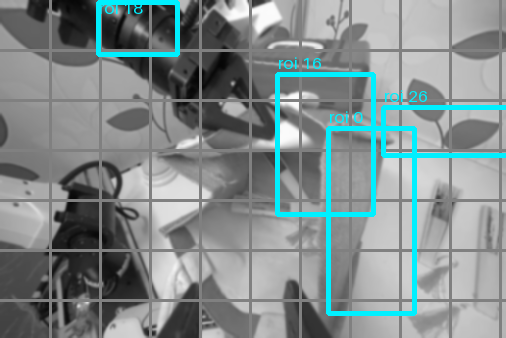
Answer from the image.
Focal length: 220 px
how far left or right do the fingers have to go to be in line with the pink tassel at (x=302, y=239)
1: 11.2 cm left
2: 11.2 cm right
2

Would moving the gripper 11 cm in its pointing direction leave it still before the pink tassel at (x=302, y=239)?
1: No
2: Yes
2

